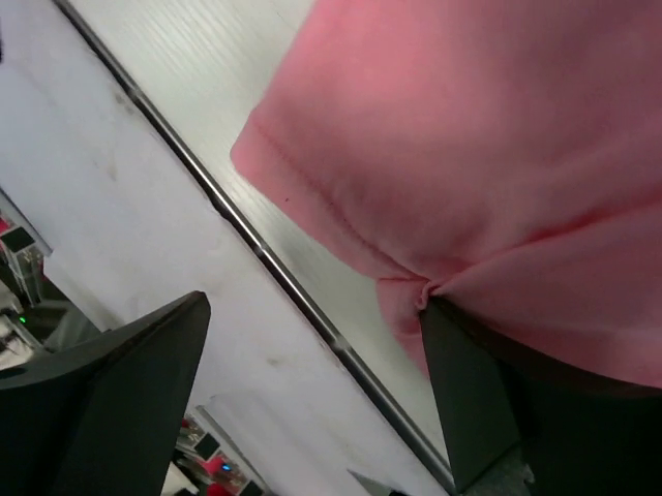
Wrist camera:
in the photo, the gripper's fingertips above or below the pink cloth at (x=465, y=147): below
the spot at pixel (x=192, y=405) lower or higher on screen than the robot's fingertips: lower
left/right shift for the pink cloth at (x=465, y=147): 4.2 cm to the right
